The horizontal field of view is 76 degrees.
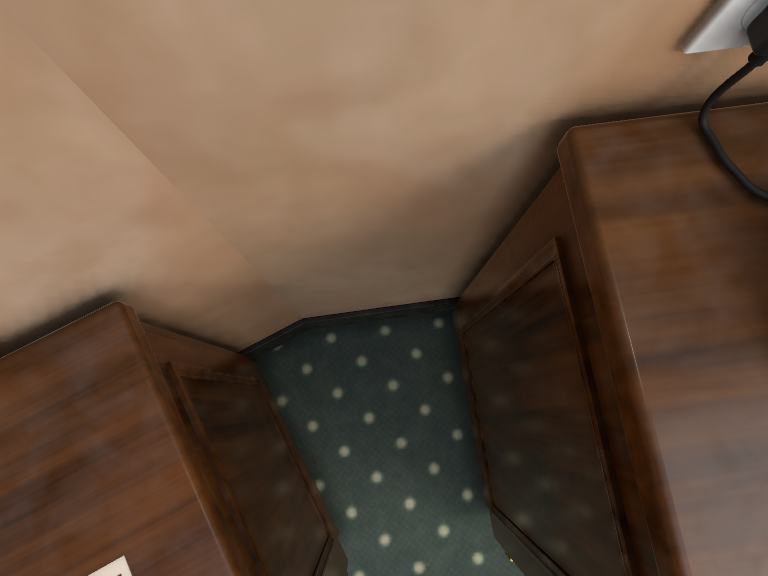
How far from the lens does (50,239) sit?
0.406m

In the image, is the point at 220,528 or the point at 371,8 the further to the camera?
the point at 220,528

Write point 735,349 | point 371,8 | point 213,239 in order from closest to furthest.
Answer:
1. point 371,8
2. point 735,349
3. point 213,239

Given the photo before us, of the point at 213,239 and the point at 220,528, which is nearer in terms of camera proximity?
the point at 220,528

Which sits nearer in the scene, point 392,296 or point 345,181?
point 345,181

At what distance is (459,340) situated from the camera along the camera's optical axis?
1.112 m

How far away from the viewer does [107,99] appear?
30.4cm

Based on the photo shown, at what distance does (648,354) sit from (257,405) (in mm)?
751

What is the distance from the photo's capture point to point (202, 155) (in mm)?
383

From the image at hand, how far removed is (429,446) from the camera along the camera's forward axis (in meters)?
1.150

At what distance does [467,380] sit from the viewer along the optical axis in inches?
42.52

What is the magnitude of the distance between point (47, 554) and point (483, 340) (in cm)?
65.9

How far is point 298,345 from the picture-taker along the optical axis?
1.201 metres

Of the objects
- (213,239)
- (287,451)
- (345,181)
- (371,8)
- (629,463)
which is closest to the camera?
(371,8)

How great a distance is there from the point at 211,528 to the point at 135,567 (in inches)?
2.98

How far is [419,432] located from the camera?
115.7 centimetres

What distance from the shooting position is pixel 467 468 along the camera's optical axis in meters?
1.139

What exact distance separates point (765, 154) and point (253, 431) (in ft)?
2.496

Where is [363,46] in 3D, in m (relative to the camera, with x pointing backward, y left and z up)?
(-0.290, 0.012, 0.144)

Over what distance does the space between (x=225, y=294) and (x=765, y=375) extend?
25.11 inches

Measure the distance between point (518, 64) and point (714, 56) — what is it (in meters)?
0.150

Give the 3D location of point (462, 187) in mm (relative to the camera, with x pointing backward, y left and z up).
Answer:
(-516, -83, 106)

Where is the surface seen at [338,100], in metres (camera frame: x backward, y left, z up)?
(-0.338, 0.032, 0.130)
